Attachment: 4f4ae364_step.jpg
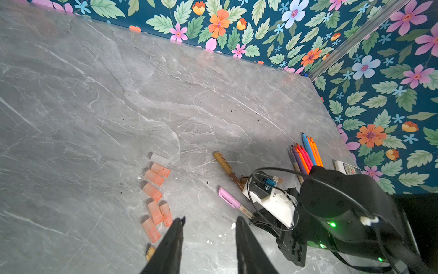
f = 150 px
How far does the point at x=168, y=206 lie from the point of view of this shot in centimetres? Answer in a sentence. The distance between the lens and the point at x=168, y=206 is 28.3 cm.
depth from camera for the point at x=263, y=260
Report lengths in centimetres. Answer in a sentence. The estimated depth of the point at x=263, y=260 from the camera is 6.2 cm.
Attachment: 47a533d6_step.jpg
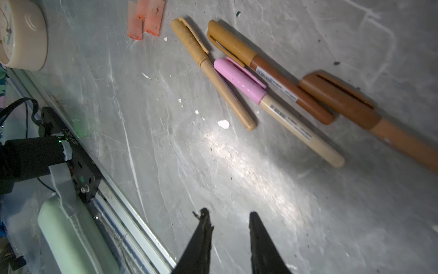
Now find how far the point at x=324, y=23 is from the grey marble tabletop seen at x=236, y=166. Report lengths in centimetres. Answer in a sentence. The point at x=324, y=23 lies at a distance from the grey marble tabletop seen at x=236, y=166 of about 13.9 cm.
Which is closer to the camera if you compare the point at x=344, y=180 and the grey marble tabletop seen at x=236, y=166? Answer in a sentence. Depth-wise, of the point at x=344, y=180 and the grey marble tabletop seen at x=236, y=166, the nearer is the point at x=344, y=180.
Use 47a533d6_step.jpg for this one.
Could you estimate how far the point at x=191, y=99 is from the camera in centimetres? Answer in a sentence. The image puts the point at x=191, y=99 at a depth of 17.7 cm.
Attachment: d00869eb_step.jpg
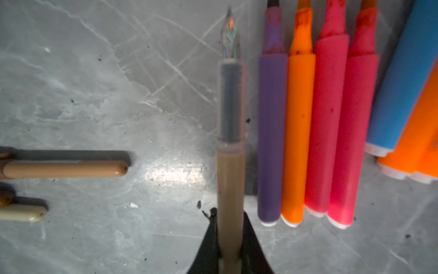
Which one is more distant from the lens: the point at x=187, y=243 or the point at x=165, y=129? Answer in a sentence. In terms of distance to the camera, between the point at x=187, y=243 and the point at x=165, y=129 the larger belongs to the point at x=187, y=243.
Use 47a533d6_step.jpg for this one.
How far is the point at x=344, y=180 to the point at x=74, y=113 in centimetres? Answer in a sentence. The real-world distance between the point at x=344, y=180 and the point at x=74, y=113 is approximately 41.5 cm.
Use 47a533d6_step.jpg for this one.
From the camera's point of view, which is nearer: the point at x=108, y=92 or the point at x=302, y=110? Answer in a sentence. Comparing how far the point at x=108, y=92 and the point at x=302, y=110 are from the camera, the nearer is the point at x=302, y=110.
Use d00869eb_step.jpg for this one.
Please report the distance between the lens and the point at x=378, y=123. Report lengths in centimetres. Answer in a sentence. The z-distance from the camera to the point at x=378, y=123 is 8.2 cm.
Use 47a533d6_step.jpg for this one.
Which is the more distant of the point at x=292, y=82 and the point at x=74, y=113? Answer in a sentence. When the point at x=292, y=82 and the point at x=74, y=113 are compared by camera distance, the farther is the point at x=74, y=113.
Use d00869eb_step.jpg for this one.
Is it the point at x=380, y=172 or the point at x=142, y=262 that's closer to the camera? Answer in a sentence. Looking at the point at x=380, y=172 and the point at x=142, y=262, what sits nearer the lens is the point at x=380, y=172.
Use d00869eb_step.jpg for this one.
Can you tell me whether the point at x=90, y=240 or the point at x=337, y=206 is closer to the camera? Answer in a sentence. Between the point at x=90, y=240 and the point at x=337, y=206, the one that comes first in depth is the point at x=337, y=206.
